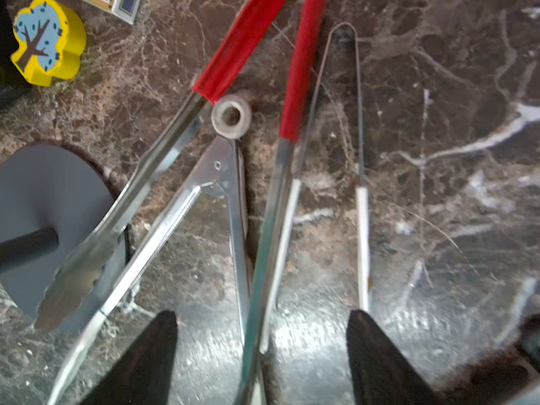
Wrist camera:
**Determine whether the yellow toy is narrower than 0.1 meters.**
Yes

